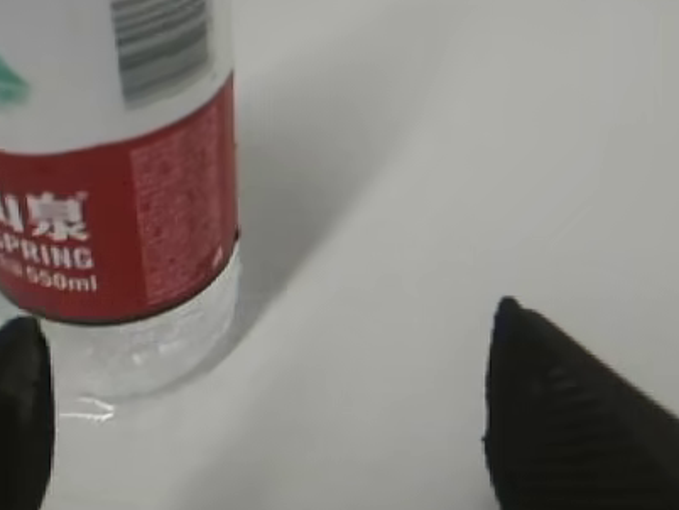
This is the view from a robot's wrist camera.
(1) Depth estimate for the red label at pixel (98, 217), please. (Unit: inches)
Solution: 6.4 in
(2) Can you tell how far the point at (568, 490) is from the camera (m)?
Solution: 0.099 m
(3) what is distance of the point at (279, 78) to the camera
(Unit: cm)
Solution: 31.7 cm
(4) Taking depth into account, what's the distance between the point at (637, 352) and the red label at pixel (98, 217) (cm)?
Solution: 14.8 cm
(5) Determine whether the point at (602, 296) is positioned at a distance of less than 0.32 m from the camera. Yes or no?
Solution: yes
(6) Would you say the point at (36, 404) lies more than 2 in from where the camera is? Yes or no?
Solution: yes
